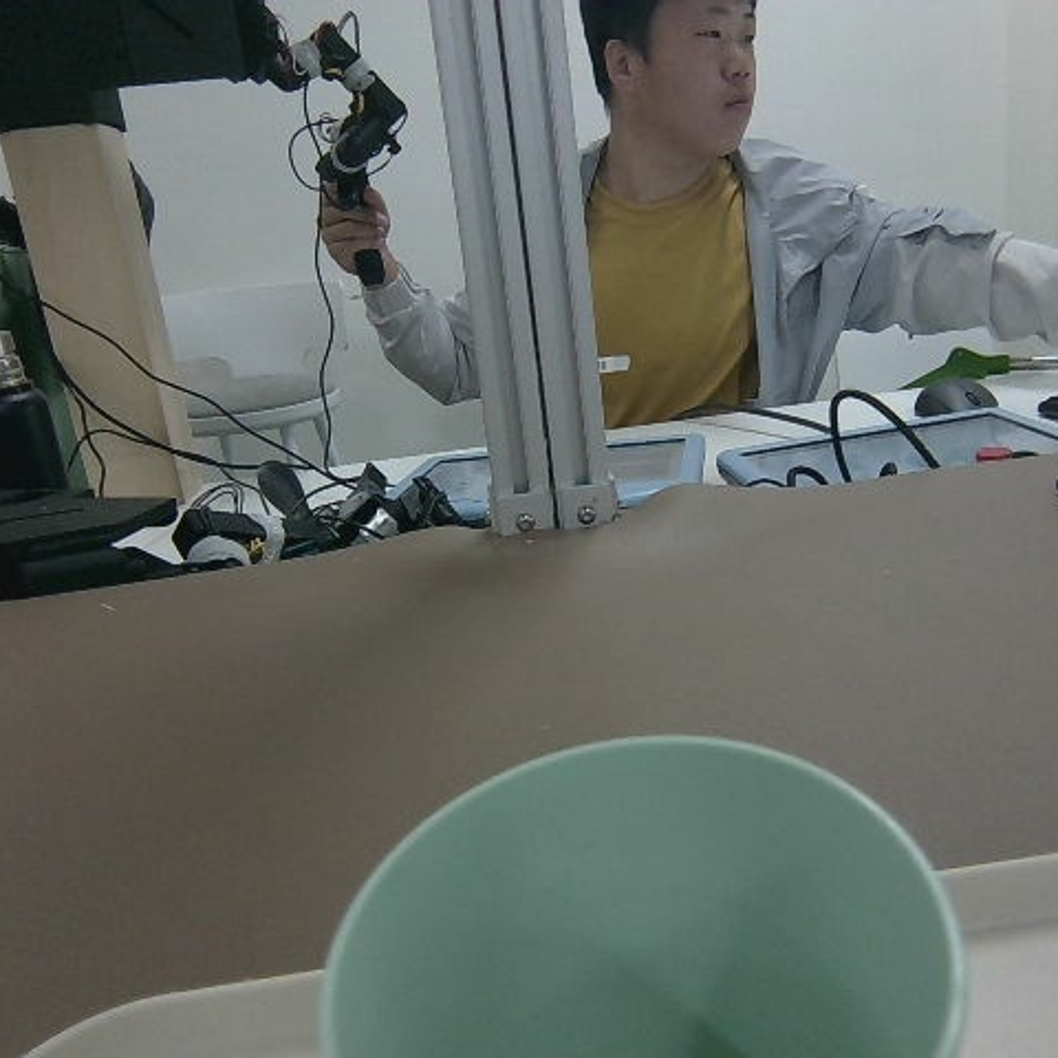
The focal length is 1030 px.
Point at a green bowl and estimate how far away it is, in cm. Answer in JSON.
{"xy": [638, 898], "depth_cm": 17.5}
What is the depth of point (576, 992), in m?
0.176
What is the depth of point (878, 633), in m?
0.397
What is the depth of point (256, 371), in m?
2.322
